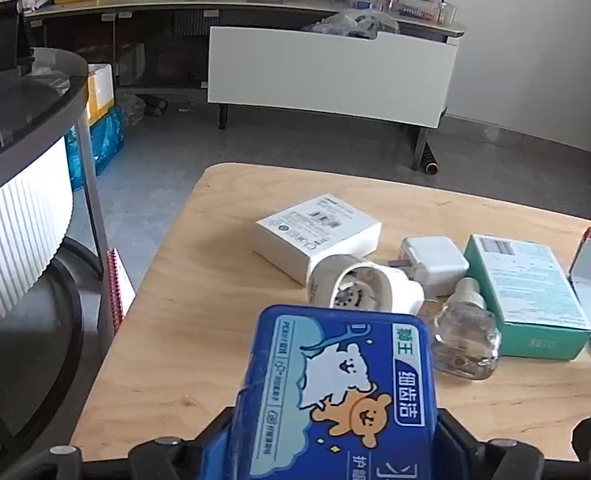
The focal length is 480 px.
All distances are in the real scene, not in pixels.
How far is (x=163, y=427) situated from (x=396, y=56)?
3.442 ft

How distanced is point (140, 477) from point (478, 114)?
5.634 feet

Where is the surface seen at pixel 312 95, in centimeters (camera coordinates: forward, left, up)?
(115.1, -3.7, 35.8)

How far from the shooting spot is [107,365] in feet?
0.826

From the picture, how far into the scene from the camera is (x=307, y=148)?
1398 mm

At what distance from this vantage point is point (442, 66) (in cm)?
107.5

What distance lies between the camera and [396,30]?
1.075 m

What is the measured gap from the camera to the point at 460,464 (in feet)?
0.317

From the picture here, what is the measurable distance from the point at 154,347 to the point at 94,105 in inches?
41.74

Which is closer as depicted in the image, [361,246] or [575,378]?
[575,378]

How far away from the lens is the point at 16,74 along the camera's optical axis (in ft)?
1.780

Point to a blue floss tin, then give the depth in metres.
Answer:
(340, 437), 0.117 metres

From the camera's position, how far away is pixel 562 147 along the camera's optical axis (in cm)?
157.1

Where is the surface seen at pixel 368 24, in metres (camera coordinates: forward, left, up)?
(1.086, -0.166, 0.534)

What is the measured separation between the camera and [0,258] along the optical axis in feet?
1.464

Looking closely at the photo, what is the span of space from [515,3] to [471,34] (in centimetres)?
19.0

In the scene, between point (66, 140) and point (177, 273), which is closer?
point (177, 273)

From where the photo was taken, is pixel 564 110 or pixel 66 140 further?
pixel 564 110
